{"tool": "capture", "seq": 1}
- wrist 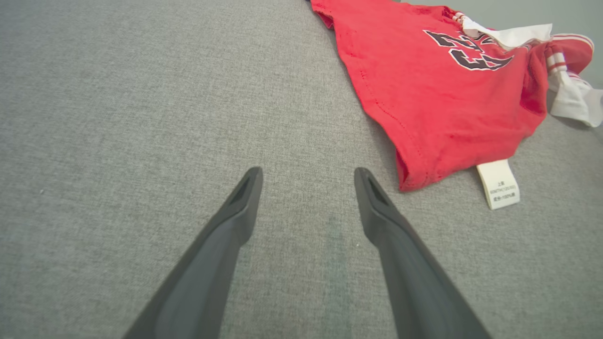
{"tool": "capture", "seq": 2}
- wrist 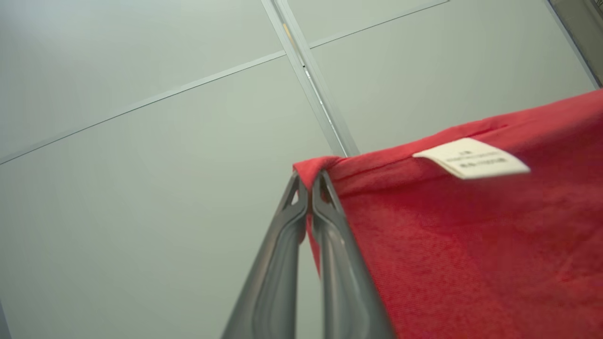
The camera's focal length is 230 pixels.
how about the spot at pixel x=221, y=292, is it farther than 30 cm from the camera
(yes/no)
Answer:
yes
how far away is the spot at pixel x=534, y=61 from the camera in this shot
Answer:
61.5 cm
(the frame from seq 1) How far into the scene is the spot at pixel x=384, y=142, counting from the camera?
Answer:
16.4 cm
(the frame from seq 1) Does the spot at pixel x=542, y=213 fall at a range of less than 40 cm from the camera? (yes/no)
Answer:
yes
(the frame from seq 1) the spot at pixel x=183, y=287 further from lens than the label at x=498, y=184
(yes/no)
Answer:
no
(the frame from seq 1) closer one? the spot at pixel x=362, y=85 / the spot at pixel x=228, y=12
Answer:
the spot at pixel x=362, y=85
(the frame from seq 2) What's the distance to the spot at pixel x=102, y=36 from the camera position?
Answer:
53.8 cm
